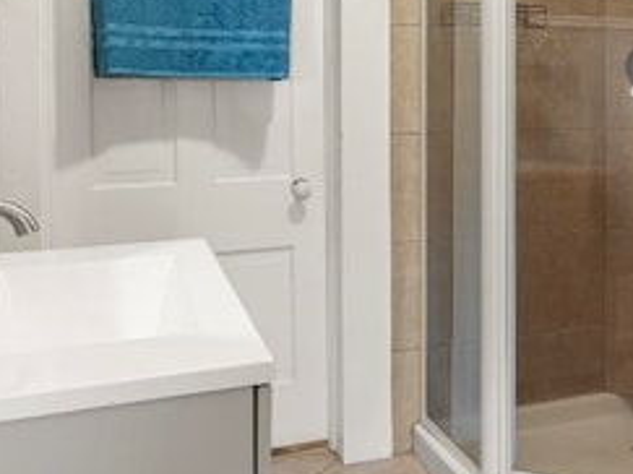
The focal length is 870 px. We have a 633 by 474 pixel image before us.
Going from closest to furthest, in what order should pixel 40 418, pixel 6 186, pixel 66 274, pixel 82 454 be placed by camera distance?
pixel 82 454 < pixel 40 418 < pixel 66 274 < pixel 6 186

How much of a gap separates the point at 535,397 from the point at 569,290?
0.30 m

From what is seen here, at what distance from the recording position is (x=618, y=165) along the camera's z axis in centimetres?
219

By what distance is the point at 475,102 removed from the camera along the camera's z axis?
7.30 ft

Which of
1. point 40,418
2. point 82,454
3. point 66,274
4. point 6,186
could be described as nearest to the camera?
point 82,454

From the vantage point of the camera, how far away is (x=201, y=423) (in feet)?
2.65

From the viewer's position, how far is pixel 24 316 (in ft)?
4.46

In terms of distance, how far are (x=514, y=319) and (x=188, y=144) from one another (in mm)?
1006

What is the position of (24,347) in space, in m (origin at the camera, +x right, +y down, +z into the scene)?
(-0.36, 0.13, 1.18)

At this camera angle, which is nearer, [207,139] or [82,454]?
[82,454]

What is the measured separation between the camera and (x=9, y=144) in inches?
87.3

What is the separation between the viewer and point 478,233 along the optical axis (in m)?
2.28

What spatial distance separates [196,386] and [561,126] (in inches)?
63.2

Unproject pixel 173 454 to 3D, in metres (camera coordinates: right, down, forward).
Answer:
(-0.10, 0.16, 0.69)

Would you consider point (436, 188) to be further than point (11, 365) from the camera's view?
Yes

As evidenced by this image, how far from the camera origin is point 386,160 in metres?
2.47

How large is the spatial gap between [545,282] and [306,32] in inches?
38.7

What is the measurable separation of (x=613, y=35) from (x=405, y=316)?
3.33ft

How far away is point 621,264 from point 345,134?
84 centimetres

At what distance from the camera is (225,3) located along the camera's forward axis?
2332 millimetres

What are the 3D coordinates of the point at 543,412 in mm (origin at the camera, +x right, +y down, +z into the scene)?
(601, 459, 2304)

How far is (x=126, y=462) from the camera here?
1.97 ft
